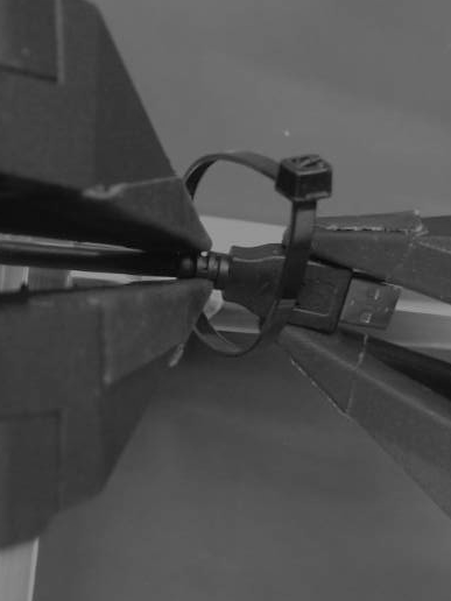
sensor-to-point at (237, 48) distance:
21.2 cm
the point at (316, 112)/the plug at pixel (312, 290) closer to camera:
the plug at pixel (312, 290)
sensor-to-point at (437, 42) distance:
23.3 cm
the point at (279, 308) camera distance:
15.7 cm
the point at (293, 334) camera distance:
16.5 cm
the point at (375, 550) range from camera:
25.4 cm
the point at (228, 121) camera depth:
21.5 cm
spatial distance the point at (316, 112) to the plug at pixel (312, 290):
8.3 cm
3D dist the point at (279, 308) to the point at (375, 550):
13.3 cm
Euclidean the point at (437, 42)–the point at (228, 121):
7.3 cm
